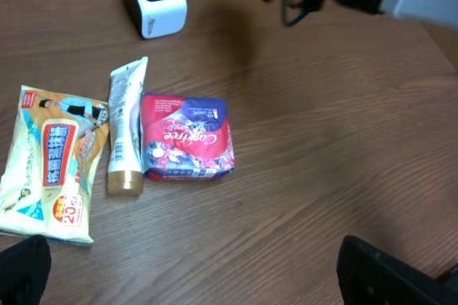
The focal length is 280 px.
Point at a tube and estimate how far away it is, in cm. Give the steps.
Position in the image: (125, 170)
Endpoints: (110, 125), (139, 126)
Span in the image = √((139 - 110)² + (126 - 125)²) = 29 px
Physical span ≈ 4.0 cm
Distance = focal length × physical span / span in the image = 280 × 4.0 / 29 = 38.6 cm
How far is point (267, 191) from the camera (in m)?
0.461
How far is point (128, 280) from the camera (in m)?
0.359
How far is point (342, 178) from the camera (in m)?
0.514
